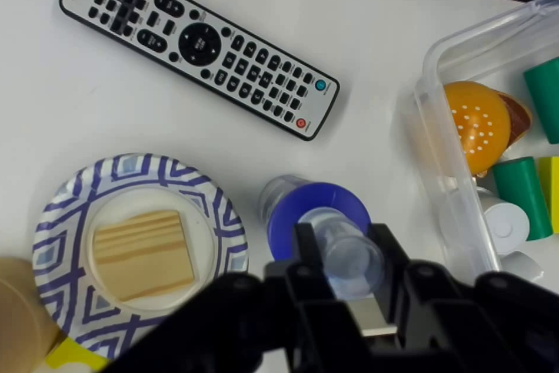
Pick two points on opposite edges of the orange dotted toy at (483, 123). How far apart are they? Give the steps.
Real size ≈ 6.4 cm
Opposite edges: (470, 82), (496, 162)
Size in the image = √((496 - 470)² + (162 - 82)²) = 84 px
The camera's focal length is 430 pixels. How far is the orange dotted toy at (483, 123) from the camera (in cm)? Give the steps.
Depth = focal length · real size / size in the image = 430 · 6.4 / 84 = 32.8 cm
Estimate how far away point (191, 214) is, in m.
0.34
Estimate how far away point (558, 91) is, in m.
0.33
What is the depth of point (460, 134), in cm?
31.8
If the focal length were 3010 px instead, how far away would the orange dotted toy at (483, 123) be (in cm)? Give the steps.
Depth = focal length · real size / size in the image = 3010 · 6.4 / 84 = 229.3 cm
